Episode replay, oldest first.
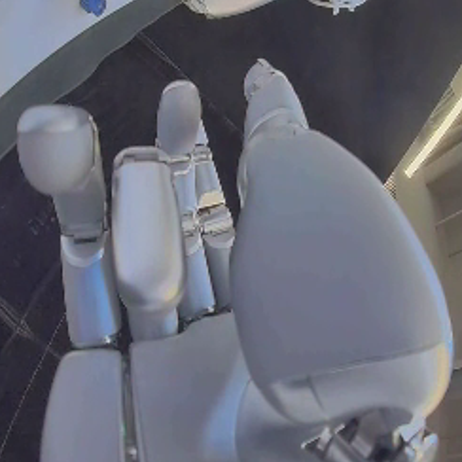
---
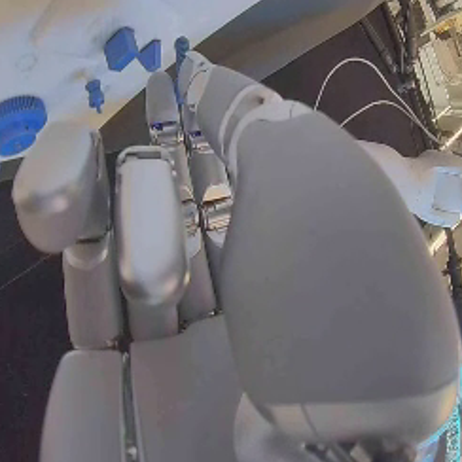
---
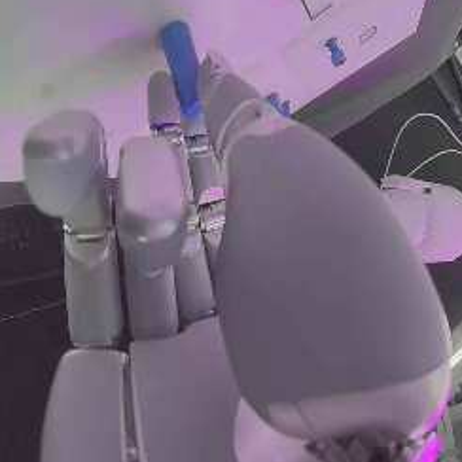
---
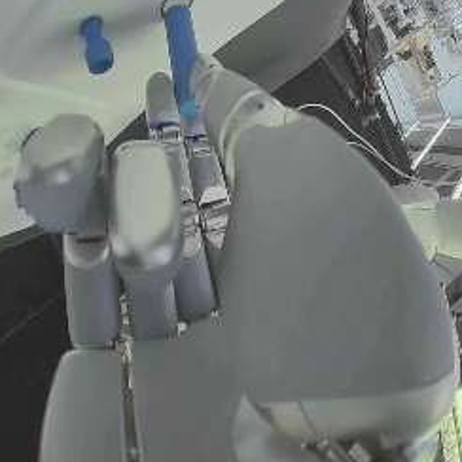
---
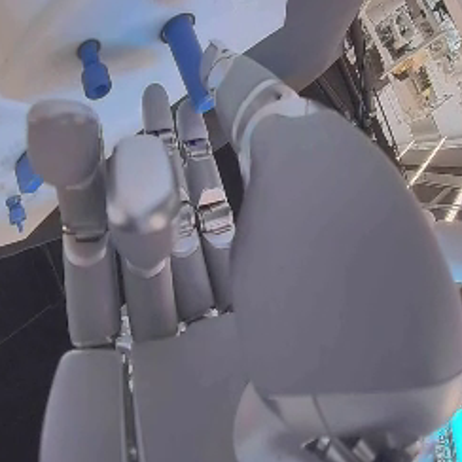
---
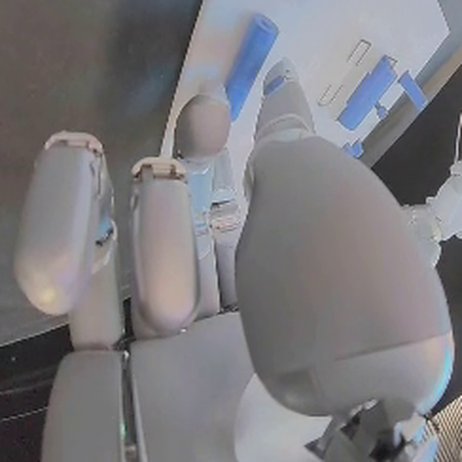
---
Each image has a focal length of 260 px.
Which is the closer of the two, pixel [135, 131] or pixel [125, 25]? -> pixel [125, 25]
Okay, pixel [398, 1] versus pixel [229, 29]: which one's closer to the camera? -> pixel [229, 29]
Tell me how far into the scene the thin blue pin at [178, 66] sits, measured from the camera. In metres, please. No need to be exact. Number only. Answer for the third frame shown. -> 0.12
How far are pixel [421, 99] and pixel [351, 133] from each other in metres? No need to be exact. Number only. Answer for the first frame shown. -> 0.34
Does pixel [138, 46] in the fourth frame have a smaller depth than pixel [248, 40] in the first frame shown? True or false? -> True
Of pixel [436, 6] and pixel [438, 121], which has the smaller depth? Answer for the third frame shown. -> pixel [436, 6]
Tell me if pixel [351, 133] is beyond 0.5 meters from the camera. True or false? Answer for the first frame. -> True
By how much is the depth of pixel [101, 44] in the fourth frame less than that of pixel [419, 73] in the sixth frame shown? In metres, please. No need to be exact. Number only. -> 0.20
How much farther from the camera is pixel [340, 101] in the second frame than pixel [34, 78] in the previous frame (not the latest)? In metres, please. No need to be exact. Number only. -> 0.51
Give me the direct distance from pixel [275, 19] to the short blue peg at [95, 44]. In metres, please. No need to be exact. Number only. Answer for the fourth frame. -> 0.21
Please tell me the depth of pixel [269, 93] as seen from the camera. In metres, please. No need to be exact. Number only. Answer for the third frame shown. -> 0.24
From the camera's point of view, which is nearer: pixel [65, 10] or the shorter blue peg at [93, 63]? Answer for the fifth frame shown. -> pixel [65, 10]
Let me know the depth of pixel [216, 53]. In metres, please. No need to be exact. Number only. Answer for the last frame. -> 0.11
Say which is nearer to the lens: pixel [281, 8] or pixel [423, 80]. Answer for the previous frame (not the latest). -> pixel [281, 8]
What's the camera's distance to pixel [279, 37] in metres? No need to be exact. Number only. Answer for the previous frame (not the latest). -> 0.23
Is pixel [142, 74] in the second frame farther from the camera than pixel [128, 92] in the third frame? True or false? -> True
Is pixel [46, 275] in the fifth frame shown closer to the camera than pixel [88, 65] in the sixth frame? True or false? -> False
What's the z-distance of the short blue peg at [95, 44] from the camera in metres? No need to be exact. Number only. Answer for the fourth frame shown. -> 0.10
